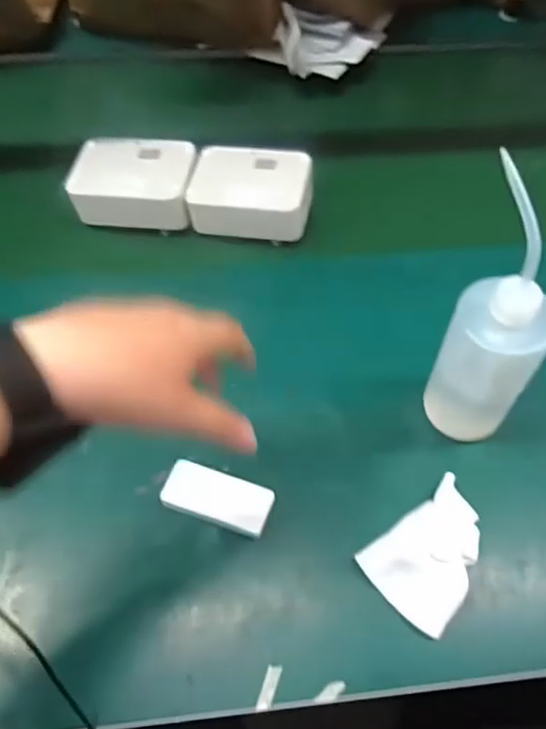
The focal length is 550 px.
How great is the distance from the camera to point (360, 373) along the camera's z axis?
556 mm

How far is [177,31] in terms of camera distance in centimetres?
90.0

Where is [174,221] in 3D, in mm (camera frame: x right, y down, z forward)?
(-105, -147, 660)

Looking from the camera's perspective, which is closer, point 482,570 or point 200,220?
point 482,570

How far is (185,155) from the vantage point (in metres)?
0.680

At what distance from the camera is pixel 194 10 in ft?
2.881

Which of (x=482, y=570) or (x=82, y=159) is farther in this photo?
(x=82, y=159)

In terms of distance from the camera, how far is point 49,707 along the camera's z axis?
0.410 m

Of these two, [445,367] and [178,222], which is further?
[178,222]

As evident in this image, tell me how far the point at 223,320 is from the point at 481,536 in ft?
0.962

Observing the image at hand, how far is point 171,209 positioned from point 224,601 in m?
0.426

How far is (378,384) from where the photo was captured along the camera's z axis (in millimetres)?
553

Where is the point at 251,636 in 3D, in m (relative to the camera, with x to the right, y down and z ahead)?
(-0.017, 0.221, 0.416)

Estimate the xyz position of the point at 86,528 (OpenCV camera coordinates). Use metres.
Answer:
(-0.158, 0.146, 0.474)

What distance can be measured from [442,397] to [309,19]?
0.622m

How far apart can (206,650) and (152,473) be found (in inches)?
6.20

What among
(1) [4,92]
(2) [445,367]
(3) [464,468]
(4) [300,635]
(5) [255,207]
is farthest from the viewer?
(1) [4,92]

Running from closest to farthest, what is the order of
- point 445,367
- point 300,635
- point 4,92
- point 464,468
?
point 300,635, point 445,367, point 464,468, point 4,92

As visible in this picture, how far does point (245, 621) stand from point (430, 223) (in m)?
0.489

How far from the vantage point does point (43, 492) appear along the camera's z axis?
479 millimetres

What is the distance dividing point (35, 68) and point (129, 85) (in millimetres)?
133

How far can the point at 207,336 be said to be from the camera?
1.103ft

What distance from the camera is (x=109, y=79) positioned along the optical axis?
2.882 feet
